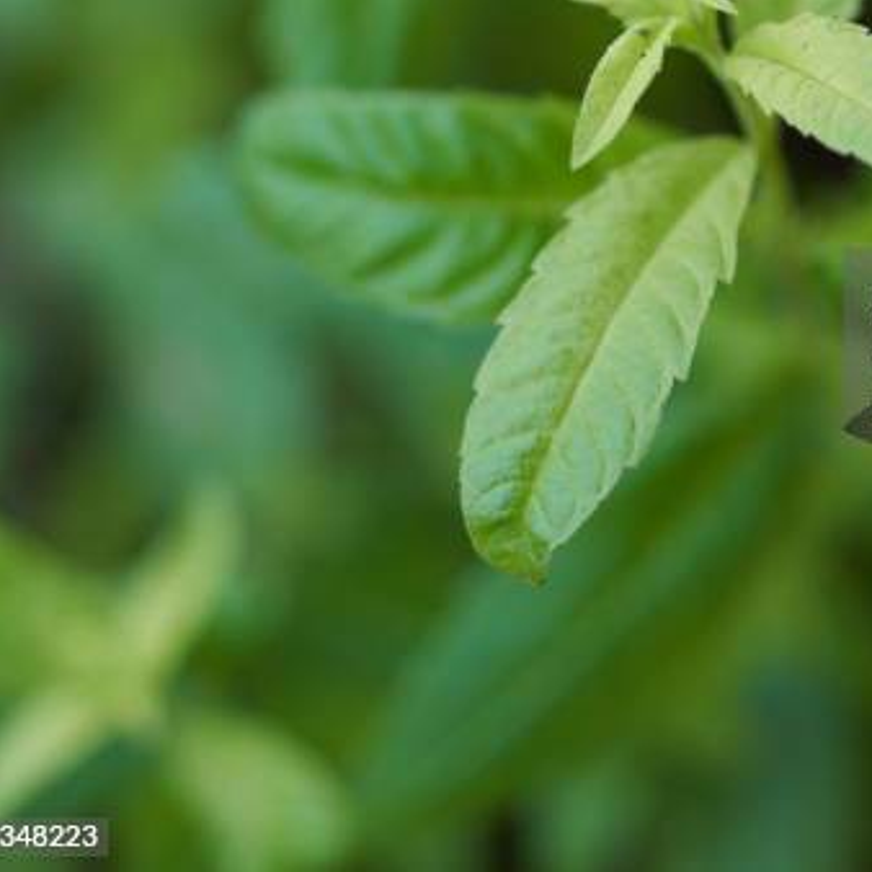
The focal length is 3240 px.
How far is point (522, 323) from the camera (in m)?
0.260
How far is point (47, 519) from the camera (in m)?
0.506
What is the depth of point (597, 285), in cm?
26.3
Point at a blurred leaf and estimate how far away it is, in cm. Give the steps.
Pixel: (589, 623)
Edges: (372, 813), (801, 432)
Span in the image = √((801 - 372)² + (813 - 432)²) = 574 px
Physical span ≈ 5.8 cm
Depth = focal length · physical span / span in the image = 3240 · 5.8 / 574 = 32.7 cm
